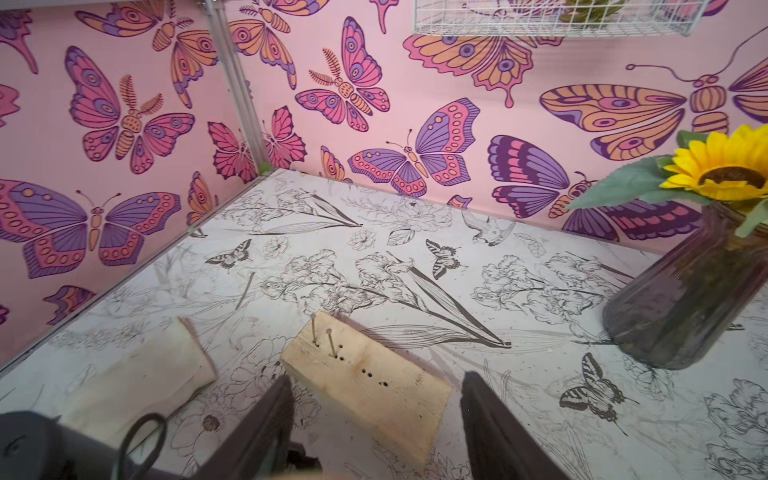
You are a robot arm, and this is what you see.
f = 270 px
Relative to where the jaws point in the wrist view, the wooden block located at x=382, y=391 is 20.1 cm down.
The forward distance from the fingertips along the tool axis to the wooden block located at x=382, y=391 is 14.2 cm.
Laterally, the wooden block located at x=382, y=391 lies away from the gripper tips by 0.4 cm right.
